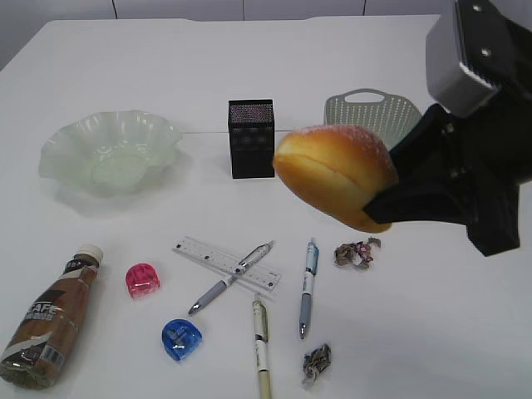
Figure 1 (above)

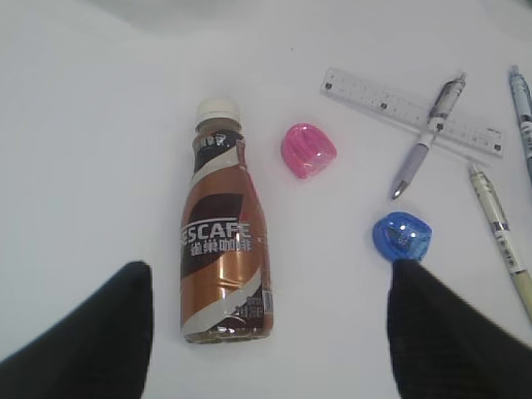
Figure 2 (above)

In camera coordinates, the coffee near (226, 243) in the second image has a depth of 31.0 centimetres.
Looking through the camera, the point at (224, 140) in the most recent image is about 34.5 centimetres away.
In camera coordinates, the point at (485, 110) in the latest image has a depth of 45.7 centimetres.
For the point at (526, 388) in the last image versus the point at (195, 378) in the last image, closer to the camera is the point at (526, 388) in the last image.
